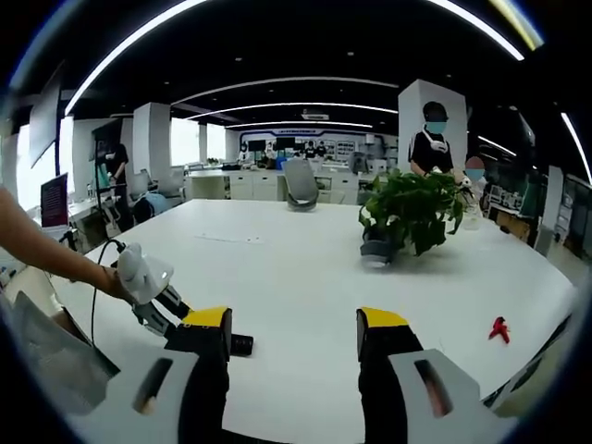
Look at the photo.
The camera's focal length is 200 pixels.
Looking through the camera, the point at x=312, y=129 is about 497.1 cm away.
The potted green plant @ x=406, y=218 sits 50.6 cm from the camera.
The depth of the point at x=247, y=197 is 288.6 cm.
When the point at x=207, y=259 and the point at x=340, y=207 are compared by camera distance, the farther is the point at x=340, y=207.
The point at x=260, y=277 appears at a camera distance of 49.2 cm.
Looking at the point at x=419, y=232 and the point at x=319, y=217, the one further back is the point at x=319, y=217.
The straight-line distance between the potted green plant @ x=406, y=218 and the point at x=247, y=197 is 262.6 cm.
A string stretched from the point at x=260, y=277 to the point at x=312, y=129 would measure 526.2 cm.
